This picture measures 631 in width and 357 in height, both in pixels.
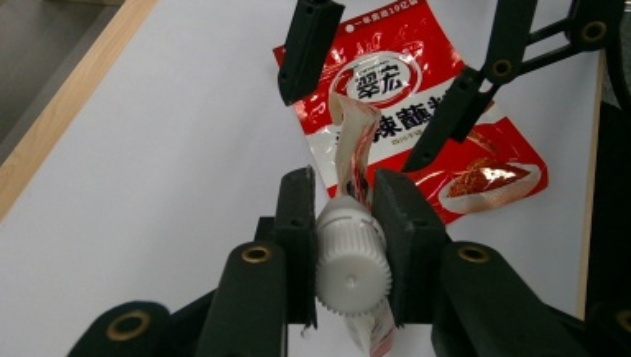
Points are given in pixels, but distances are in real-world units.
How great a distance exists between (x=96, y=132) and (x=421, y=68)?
1.129 feet

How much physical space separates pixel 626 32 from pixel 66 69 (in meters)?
1.947

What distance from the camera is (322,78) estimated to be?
0.341m

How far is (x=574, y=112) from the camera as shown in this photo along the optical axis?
11.24 inches

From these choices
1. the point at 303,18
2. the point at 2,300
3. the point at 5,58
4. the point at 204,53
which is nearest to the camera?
the point at 303,18

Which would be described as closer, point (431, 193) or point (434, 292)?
point (434, 292)

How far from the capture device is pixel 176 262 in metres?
0.296

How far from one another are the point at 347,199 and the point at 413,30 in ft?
0.962

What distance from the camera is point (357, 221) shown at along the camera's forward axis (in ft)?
0.302

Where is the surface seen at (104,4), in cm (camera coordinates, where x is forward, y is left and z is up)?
(153.7, 93.3, 77.0)

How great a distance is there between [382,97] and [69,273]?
0.321 meters

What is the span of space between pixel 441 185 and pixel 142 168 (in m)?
0.276

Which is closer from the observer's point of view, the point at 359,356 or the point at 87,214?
the point at 359,356

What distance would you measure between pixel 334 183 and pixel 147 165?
19.0 centimetres

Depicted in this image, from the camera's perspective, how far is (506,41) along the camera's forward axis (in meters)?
0.118

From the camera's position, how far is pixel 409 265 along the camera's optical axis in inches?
2.99

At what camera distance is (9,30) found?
1603 millimetres

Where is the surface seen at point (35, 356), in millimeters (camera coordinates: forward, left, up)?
(284, 229, -145)

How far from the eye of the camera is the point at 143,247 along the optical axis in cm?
30.8

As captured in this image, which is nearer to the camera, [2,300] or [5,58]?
[2,300]

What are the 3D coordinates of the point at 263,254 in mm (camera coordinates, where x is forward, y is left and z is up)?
(74, 11, -16)

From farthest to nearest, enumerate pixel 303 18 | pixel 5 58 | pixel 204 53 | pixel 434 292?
pixel 5 58 → pixel 204 53 → pixel 303 18 → pixel 434 292

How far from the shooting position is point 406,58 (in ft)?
1.097
